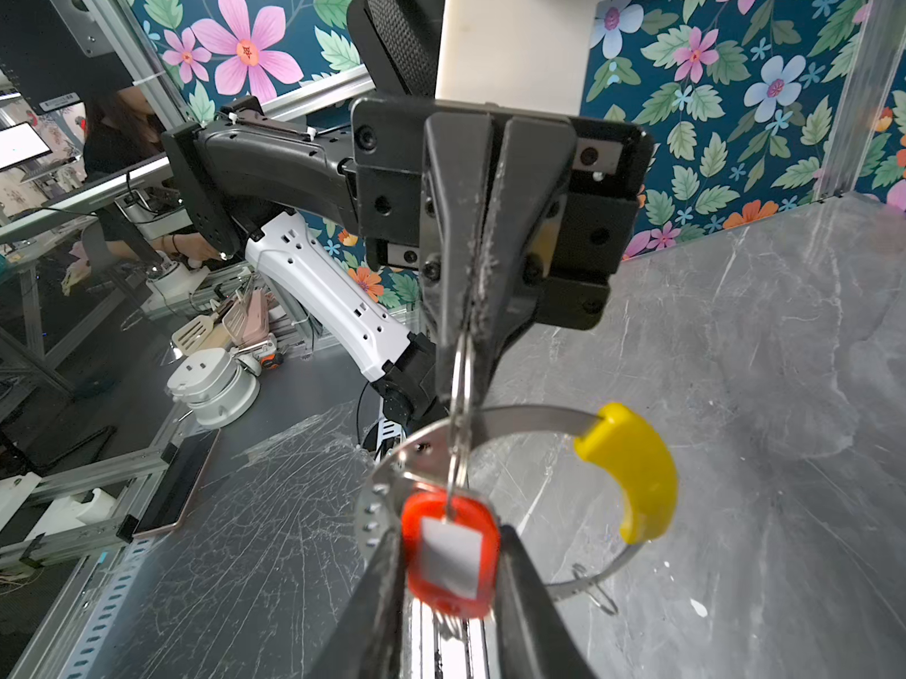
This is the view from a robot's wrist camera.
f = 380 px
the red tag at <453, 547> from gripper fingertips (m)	0.017
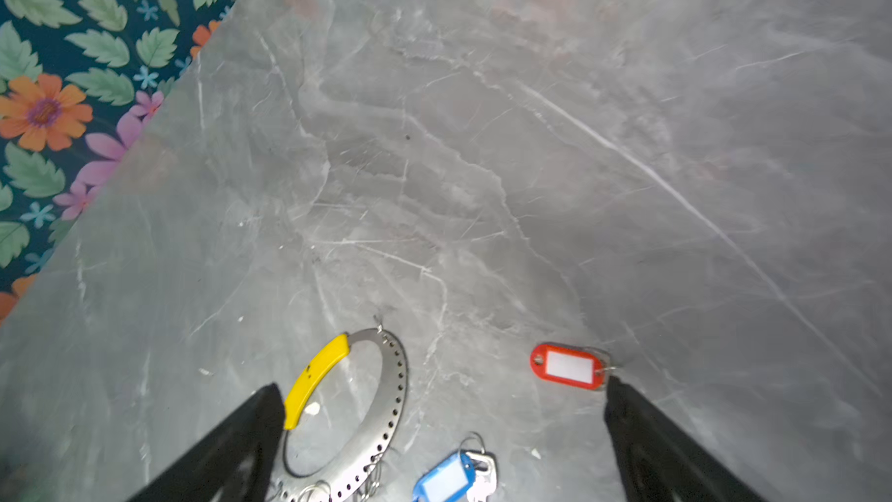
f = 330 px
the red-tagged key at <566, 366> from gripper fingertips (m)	0.171
